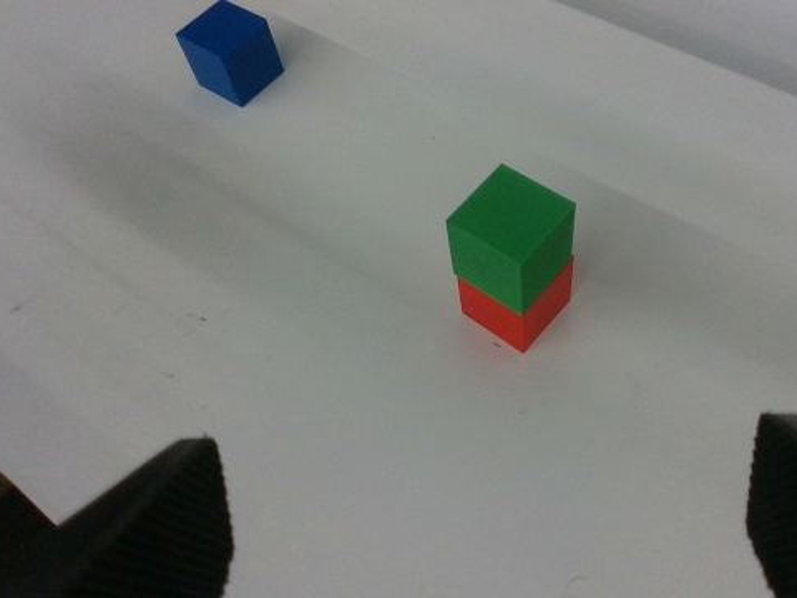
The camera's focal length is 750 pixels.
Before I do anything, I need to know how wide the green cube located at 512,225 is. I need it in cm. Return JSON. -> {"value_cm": 6.7}
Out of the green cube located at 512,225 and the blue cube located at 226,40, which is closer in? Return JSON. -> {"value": "green cube"}
